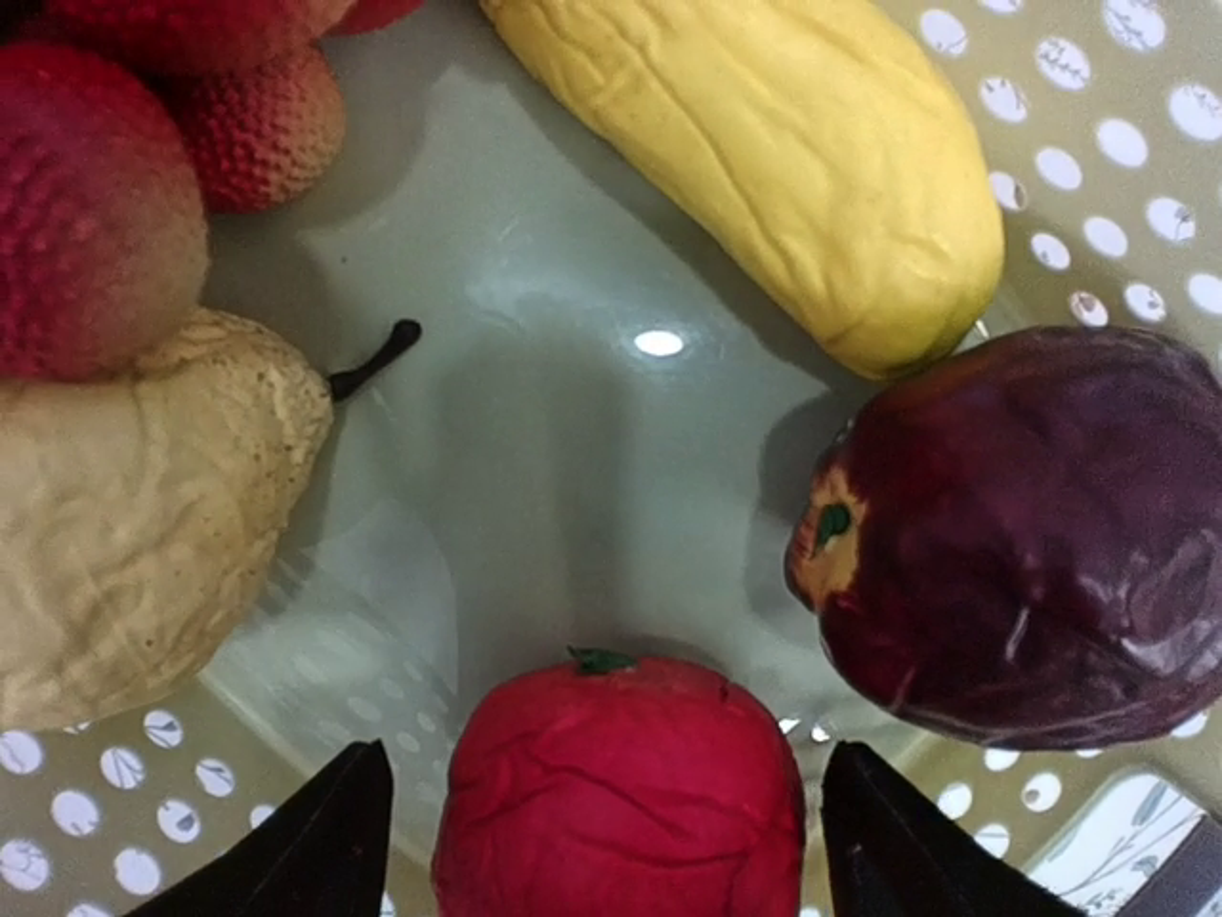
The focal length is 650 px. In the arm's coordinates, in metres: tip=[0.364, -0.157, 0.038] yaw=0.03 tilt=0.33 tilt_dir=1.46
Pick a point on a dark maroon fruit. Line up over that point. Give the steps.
Dark maroon fruit: at (1032, 537)
Spot straight below the gripper: (606, 779)
Gap right in the picture ≈ 0.050 m
Gap up in the picture ≈ 0.044 m
Picture right, in the arm's axes = (cos(yaw), sin(yaw)) = (cos(0.03), sin(0.03)) = (1.000, 0.030)
Picture up, in the arm's axes = (-sin(yaw), cos(yaw)) = (-0.030, 1.000)
Move = gap right × picture right + gap up × picture up = 0.050 × (1.000, 0.030) + 0.044 × (-0.030, 1.000) = (0.049, 0.045) m
Target = tip + move = (0.364, -0.157) + (0.049, 0.045) = (0.413, -0.112) m
Length of the move = √(0.049² + 0.045²) = 0.067 m
Lined up before moving (within 0.02 m)? 0.067 ≥ 0.02, so no
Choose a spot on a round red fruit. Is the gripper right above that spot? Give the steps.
Round red fruit: at (621, 791)
Spot straight below the gripper: (606, 779)
Gap right in the picture ≈ 0.001 m
Gap up in the picture ≈ 0.010 m
Picture right, in the arm's axes = (cos(yaw), sin(yaw)) = (cos(0.03), sin(0.03)) = (1.000, 0.030)
Picture up, in the arm's axes = (-sin(yaw), cos(yaw)) = (-0.030, 1.000)
Move = gap right × picture right + gap up × picture up = 0.001 × (1.000, 0.030) + 0.010 × (-0.030, 1.000) = (0.001, 0.010) m
Target = tip + move = (0.364, -0.157) + (0.001, 0.010) = (0.365, -0.147) m
Length of the move = √(0.001² + 0.010²) = 0.010 m
Lined up (within 0.02 m)? 0.010 < 0.02, so yes
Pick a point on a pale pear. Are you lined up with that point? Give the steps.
Pale pear: at (125, 518)
Spot straight below the gripper: (606, 779)
Gap right in the picture ≈ -0.060 m
Gap up in the picture ≈ 0.046 m
Picture right, in the arm's axes = (cos(yaw), sin(yaw)) = (cos(0.03), sin(0.03)) = (1.000, 0.030)
Picture up, in the arm's axes = (-sin(yaw), cos(yaw)) = (-0.030, 1.000)
Move = gap right × picture right + gap up × picture up = -0.060 × (1.000, 0.030) + 0.046 × (-0.030, 1.000) = (-0.061, 0.044) m
Target = tip + move = (0.364, -0.157) + (-0.061, 0.044) = (0.303, -0.113) m
Length of the move = √((-0.061)² + 0.044²) = 0.075 m
Lined up (within 0.02 m)? 0.075 ≥ 0.02, so no
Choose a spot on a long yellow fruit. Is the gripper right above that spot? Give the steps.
Long yellow fruit: at (764, 161)
Spot straight below the gripper: (606, 779)
Gap right in the picture ≈ 0.023 m
Gap up in the picture ≈ 0.092 m
Picture right, in the arm's axes = (cos(yaw), sin(yaw)) = (cos(0.03), sin(0.03)) = (1.000, 0.030)
Picture up, in the arm's axes = (-sin(yaw), cos(yaw)) = (-0.030, 1.000)
Move = gap right × picture right + gap up × picture up = 0.023 × (1.000, 0.030) + 0.092 × (-0.030, 1.000) = (0.020, 0.093) m
Target = tip + move = (0.364, -0.157) + (0.020, 0.093) = (0.384, -0.064) m
Length of the move = √(0.020² + 0.093²) = 0.095 m
Lined up (within 0.02 m)? 0.095 ≥ 0.02, so no
